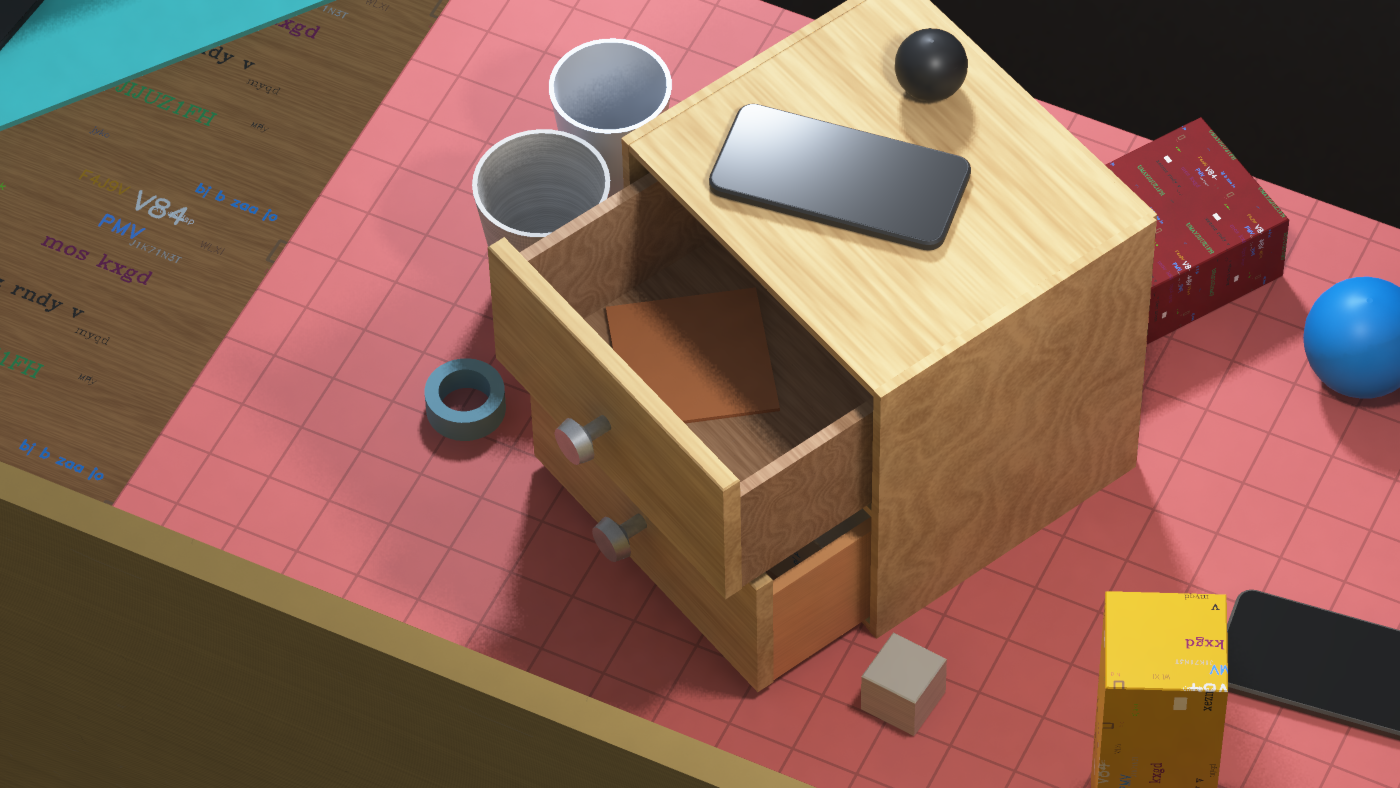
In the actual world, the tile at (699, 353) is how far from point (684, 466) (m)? 0.17m
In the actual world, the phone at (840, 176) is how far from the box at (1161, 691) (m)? 0.37m
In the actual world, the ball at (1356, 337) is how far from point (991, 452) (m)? 0.26m
